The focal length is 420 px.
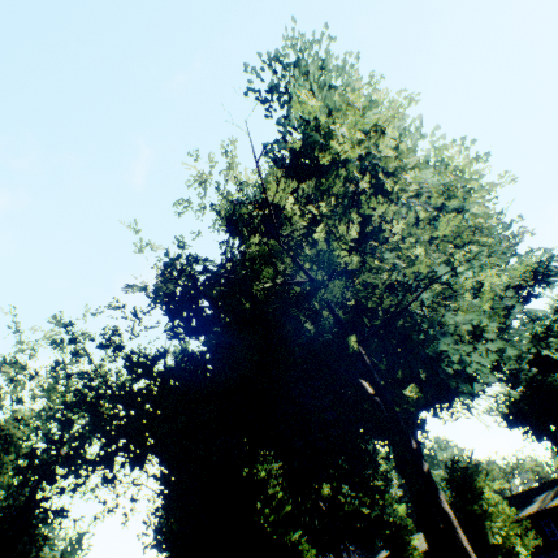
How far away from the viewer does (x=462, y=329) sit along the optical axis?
19175 mm

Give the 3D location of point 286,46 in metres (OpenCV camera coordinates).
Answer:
(0.46, -15.83, 29.08)

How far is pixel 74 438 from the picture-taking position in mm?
35849

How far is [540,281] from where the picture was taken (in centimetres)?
3905

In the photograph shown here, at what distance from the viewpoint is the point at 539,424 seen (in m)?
49.4

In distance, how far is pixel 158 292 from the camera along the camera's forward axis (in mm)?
18443

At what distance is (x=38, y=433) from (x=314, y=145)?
1118 inches

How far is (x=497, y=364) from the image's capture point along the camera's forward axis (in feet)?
86.4

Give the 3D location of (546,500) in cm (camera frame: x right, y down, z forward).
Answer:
(2531, 2093, 3970)

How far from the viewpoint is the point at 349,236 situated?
15.8m

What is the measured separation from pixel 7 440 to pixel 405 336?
1048 inches

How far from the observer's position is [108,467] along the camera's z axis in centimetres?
2411

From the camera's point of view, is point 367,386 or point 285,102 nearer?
point 367,386

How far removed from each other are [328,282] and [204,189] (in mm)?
6175

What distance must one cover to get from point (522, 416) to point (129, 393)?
169ft

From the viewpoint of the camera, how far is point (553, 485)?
138 feet

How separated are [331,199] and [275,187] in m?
2.21

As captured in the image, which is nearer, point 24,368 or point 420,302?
point 420,302

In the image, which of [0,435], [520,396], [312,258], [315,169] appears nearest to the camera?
[312,258]

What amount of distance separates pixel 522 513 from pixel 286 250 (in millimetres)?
41371

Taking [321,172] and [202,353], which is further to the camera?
[321,172]

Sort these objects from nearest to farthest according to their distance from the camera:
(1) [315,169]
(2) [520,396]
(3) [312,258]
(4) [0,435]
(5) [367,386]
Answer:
1. (3) [312,258]
2. (5) [367,386]
3. (1) [315,169]
4. (4) [0,435]
5. (2) [520,396]

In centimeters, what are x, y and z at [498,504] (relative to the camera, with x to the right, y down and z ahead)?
(1251, 1283, 2379)
